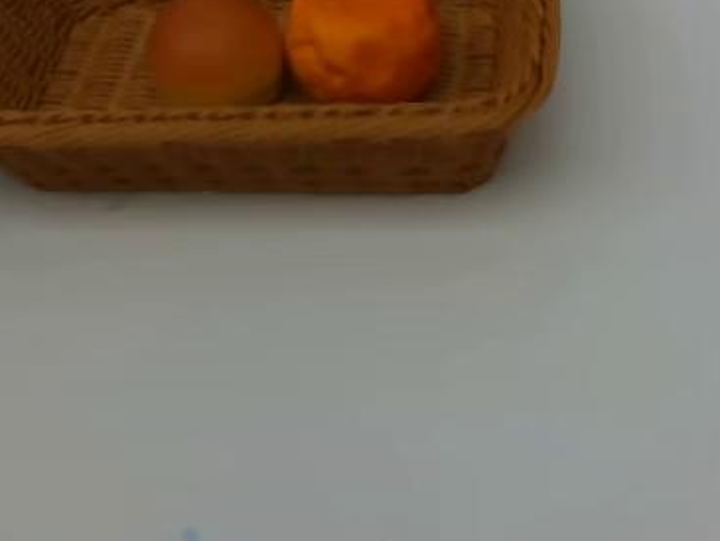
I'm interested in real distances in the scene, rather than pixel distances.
The point at <537, 277> and the point at <68, 36> are thirty-one centimetres apart.
The point at <432, 510> and the point at <427, 427> are four centimetres apart.
The point at <152, 376> and the point at <371, 139> are thirteen centimetres apart.
